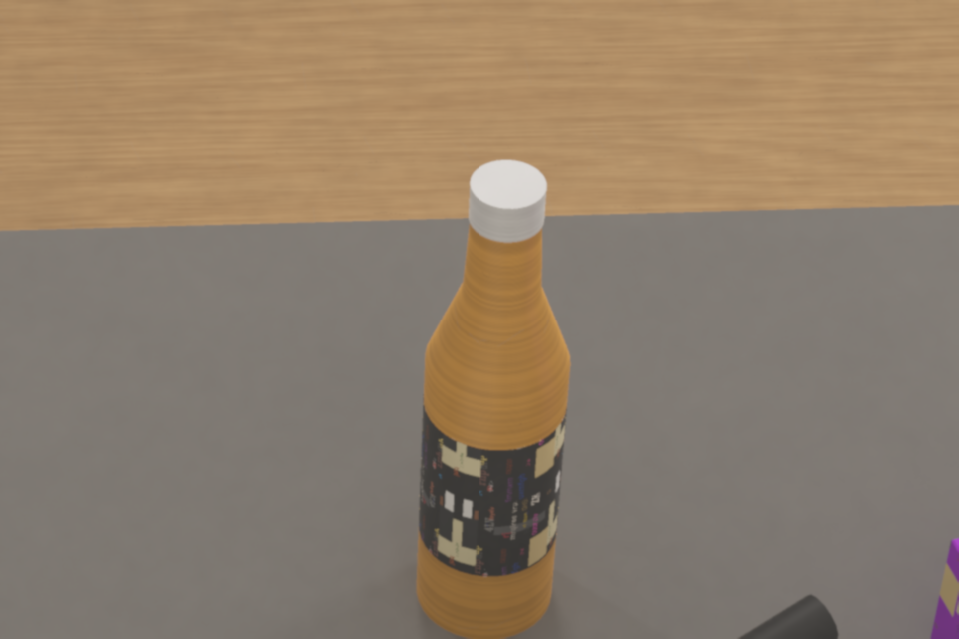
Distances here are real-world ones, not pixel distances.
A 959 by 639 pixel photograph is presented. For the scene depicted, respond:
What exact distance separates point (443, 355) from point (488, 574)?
0.369 feet

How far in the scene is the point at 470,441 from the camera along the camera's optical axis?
47.51 inches

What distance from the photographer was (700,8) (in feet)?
8.784

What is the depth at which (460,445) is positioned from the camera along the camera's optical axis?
3.972 feet

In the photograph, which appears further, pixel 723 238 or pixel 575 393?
pixel 723 238

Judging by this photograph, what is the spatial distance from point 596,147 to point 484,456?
1330 millimetres

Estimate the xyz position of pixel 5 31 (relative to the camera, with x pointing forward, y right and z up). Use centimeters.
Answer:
(260.9, -41.8, 25.4)

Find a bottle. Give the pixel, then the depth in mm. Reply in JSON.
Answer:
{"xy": [493, 422], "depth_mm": 1197}

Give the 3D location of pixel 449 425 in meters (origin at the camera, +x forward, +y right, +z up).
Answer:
(1.208, -0.012, -0.043)

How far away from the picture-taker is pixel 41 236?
1472 mm

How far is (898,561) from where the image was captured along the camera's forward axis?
4.360 feet

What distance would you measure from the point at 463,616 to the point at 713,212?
12.62 inches

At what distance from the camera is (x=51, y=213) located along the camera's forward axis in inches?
95.56

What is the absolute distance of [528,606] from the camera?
1.280 meters

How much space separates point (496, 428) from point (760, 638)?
13.6 centimetres

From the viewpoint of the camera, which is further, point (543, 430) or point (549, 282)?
point (549, 282)

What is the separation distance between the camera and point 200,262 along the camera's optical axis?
57.57 inches

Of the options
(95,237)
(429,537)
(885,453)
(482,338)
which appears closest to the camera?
(482,338)
